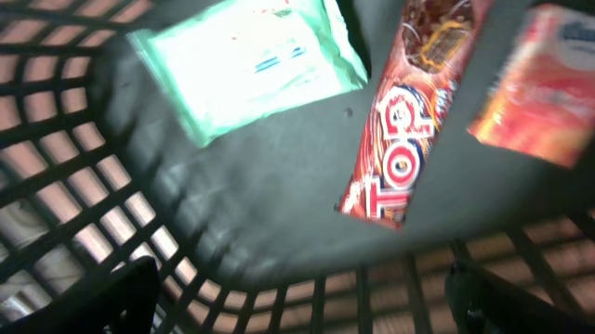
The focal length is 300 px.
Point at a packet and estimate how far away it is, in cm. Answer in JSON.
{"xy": [441, 22], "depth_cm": 16.7}
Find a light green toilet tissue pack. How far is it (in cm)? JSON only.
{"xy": [258, 57], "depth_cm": 18.3}
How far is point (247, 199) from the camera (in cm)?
24.9
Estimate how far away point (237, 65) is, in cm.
18.7
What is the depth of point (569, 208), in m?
0.19
